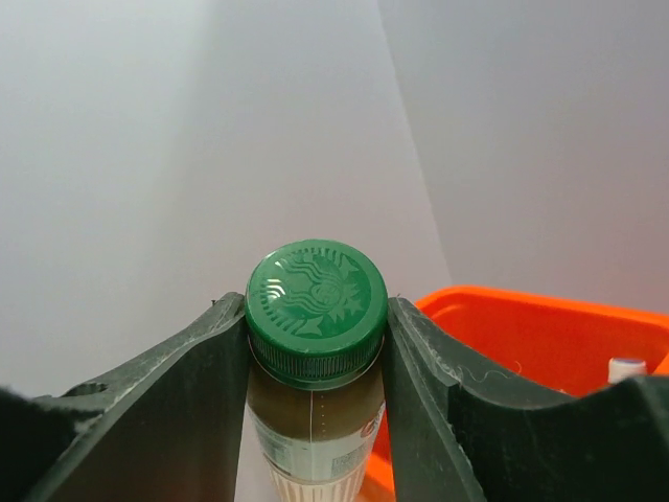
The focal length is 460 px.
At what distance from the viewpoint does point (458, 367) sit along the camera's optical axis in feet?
0.286

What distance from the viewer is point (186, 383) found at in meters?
0.082

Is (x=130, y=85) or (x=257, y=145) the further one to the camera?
(x=257, y=145)

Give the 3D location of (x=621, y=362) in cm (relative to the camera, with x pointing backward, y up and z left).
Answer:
(-43.4, -10.6, -27.3)

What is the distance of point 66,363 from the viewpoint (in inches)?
24.25

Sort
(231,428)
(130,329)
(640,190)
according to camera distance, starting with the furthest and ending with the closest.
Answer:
(130,329)
(640,190)
(231,428)

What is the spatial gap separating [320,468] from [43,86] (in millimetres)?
629

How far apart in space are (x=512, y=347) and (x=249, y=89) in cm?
51.6

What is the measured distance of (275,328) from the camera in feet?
0.385

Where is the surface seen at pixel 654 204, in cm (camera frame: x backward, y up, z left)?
(-51.3, 5.2, -36.1)

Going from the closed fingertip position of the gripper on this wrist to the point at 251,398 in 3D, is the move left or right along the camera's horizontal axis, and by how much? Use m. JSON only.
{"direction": "left", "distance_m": 0.019}

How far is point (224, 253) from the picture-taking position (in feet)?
2.278

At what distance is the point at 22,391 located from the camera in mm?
594

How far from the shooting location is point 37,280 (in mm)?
587

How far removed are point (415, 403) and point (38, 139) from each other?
648mm

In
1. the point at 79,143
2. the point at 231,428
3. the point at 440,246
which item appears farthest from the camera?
the point at 440,246

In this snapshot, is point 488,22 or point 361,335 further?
point 488,22

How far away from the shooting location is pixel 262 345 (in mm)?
120

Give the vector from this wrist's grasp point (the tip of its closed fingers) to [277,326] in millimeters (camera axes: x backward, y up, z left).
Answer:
(32, -2, 9)

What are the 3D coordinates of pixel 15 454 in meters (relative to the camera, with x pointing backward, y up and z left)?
(-0.039, -0.018, 0.028)

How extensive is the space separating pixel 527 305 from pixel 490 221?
258mm

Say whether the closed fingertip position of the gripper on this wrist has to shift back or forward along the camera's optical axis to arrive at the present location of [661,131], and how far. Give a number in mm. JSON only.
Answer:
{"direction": "forward", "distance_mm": 331}

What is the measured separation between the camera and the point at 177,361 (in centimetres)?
8.7

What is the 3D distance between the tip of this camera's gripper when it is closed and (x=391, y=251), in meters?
0.690

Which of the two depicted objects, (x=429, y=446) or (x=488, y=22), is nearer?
(x=429, y=446)

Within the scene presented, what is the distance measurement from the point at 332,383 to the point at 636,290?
58.6 centimetres
